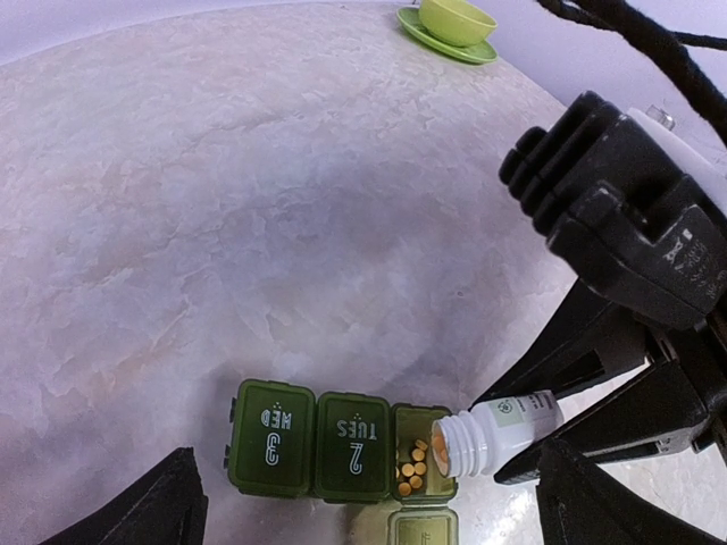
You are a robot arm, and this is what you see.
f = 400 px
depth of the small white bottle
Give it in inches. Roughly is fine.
5 inches
